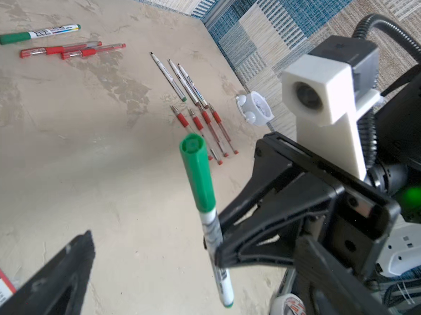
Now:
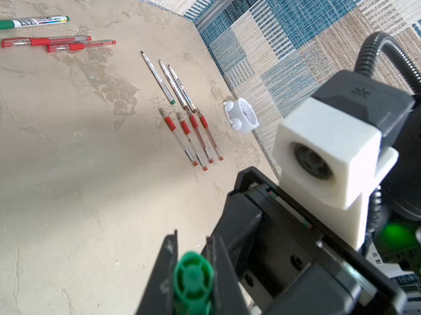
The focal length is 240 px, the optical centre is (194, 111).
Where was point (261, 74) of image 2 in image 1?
[273, 66]
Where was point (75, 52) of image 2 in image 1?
[87, 57]
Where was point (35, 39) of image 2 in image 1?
[50, 48]
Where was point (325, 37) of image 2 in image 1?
[337, 22]
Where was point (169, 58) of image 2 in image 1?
[178, 57]
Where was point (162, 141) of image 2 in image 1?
[175, 138]
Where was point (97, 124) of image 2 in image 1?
[112, 124]
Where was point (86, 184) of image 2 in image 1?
[104, 180]
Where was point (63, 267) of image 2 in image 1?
hidden
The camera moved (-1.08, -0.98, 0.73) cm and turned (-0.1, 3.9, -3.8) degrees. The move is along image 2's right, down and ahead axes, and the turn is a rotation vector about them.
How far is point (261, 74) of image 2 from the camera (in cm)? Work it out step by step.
In image 1: (273, 66)
Lens distortion: small
With the camera's turn undone = (273, 66) rotated by (0.1, -3.9, 3.8) degrees = (258, 71)
Parallax in x = 258 - 261 = -3 px, too small to triangulate
Depth by eye: about 85.8 cm
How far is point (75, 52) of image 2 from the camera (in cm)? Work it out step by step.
In image 1: (87, 57)
Lens distortion: small
With the camera's turn undone = (87, 57) rotated by (0.1, -3.9, 3.8) degrees = (71, 47)
Parallax in y = 47 - 52 = -5 px, too small to triangulate
Depth by eye: about 41.3 cm
